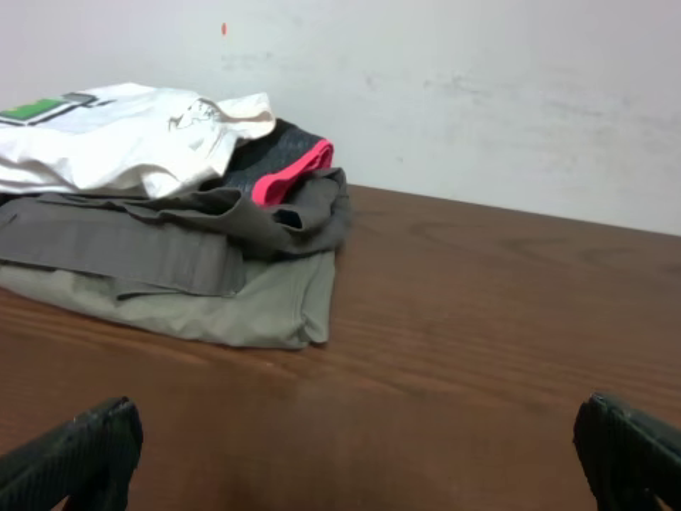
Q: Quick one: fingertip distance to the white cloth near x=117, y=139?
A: 32.8cm
